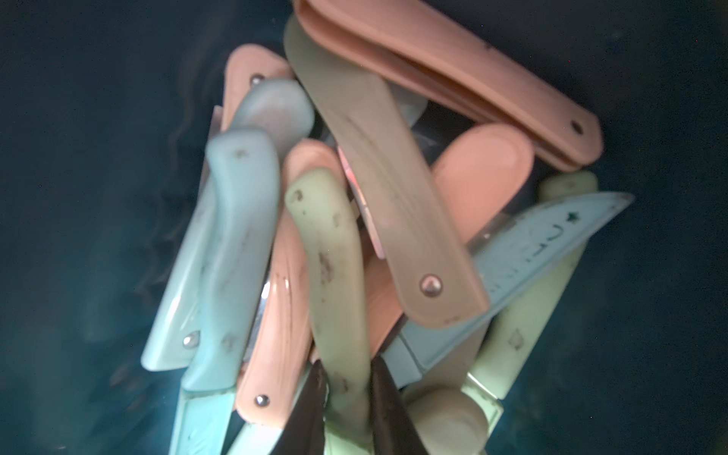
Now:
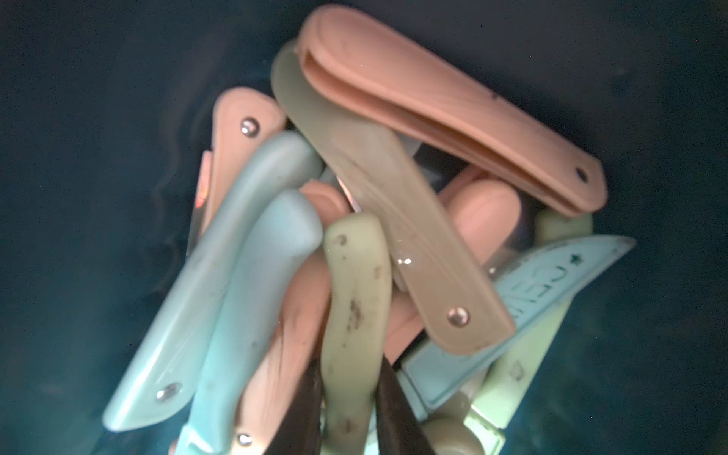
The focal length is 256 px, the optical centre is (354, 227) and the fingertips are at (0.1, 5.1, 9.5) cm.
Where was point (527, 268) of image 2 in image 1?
[523, 227]
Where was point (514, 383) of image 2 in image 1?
[513, 353]
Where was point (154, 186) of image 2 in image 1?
[168, 136]
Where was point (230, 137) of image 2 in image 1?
[238, 93]
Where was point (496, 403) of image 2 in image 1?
[494, 373]
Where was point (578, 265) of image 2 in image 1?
[574, 223]
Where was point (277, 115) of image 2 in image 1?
[285, 73]
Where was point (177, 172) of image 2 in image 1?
[190, 124]
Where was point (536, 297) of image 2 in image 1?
[532, 256]
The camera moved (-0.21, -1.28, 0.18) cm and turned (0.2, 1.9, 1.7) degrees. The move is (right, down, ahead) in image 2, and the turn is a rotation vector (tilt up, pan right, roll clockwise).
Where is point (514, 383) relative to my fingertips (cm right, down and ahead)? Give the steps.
In image 1: (513, 353)
Lens distortion: small
Without the rotation = (513, 353) rotated by (-0.2, -1.9, -1.7) degrees = (505, 347)
Shift in y = 347 - 383 = -36 px
Pixels from centre = 347 - 227 = 120 px
Depth = (focal length · move down - pixels from centre · move ahead) / shift = (256 · (-1.28) - 120 · 0.18) / (-36) = (-327.68 - 21.6) / (-36) = -349.28 / (-36) = 9.7 cm
Right of the camera ≈ 6.1 cm
Down from the camera ≈ 5.6 cm
Offset = (right, down, depth) - fingertips = (6.1, 5.6, 9.7) - (0.1, 5.1, 9.5) = (6.0, 0.5, 0.2) cm
Between the fingers? no
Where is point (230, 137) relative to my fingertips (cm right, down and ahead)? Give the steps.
In image 1: (238, 93)
Lens distortion: small
Without the rotation = (238, 93) rotated by (-0.2, -1.9, -1.7) degrees = (224, 96)
Shift in y = 96 - 137 = -41 px
Pixels from centre = 96 - 227 = -131 px
Depth = (focal length · move down - pixels from centre · move ahead) / shift = (256 · (-1.28) - (-131) · 0.18) / (-41) = (-327.68 - (-23.58)) / (-41) = -304.1 / (-41) = 7.4 cm
Right of the camera ≈ -3.6 cm
Down from the camera ≈ -2.4 cm
Offset = (right, down, depth) - fingertips = (-3.6, -2.4, 7.4) - (0.1, 5.1, 9.5) = (-3.7, -7.5, -2.1) cm
Between the fingers? no
